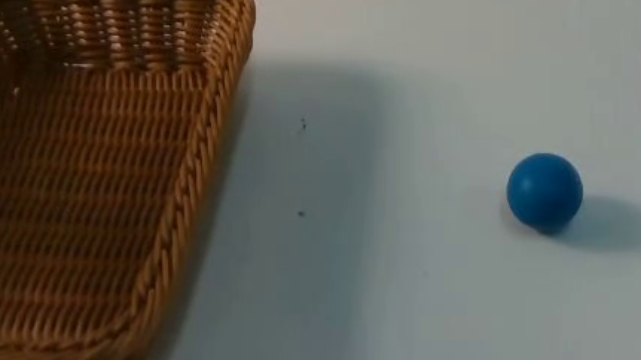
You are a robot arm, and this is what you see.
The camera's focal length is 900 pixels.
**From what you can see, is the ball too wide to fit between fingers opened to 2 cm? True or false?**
true

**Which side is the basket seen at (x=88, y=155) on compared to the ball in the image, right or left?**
left

